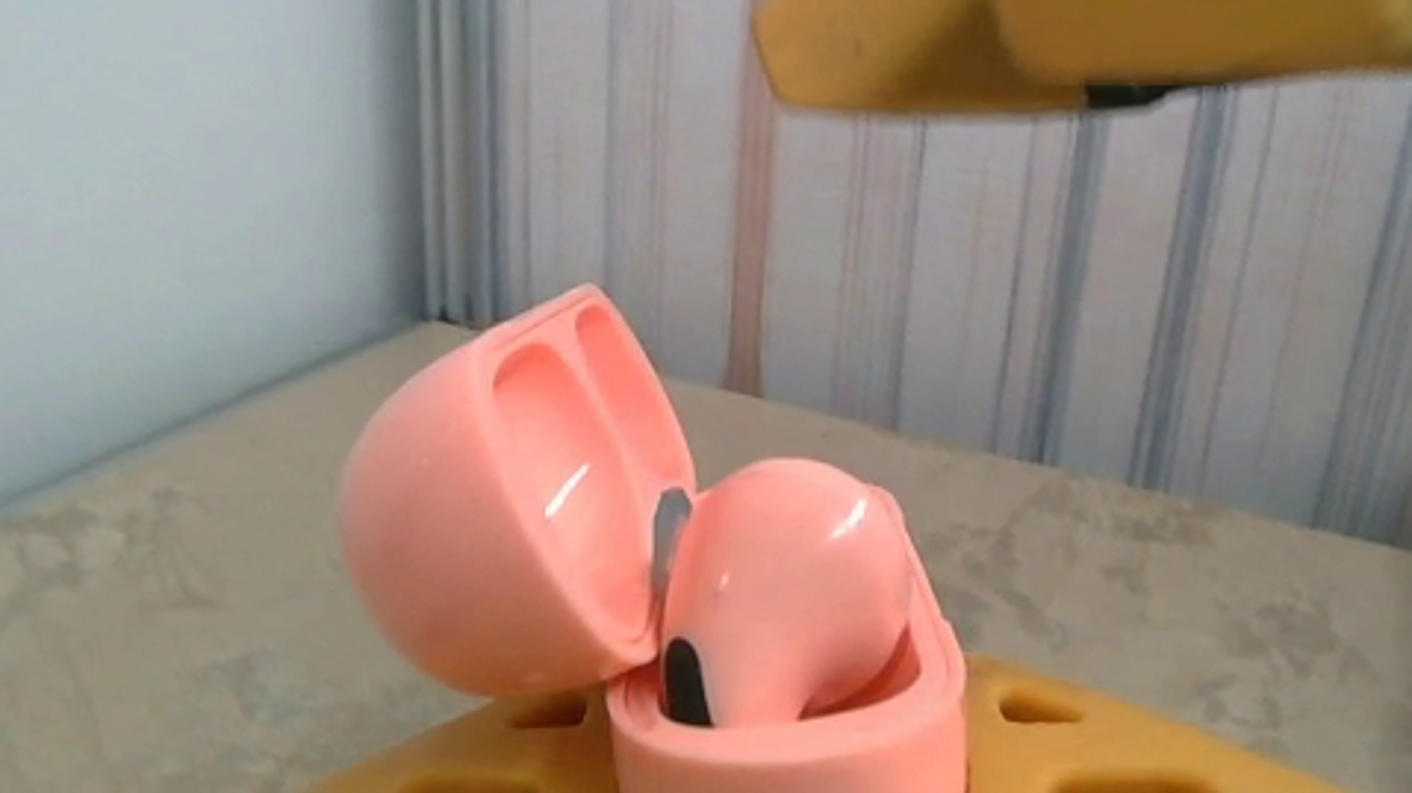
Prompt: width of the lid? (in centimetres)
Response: ~2 centimeters

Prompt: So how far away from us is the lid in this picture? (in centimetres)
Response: ~6 centimeters

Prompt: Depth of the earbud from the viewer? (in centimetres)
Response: ~7 centimeters

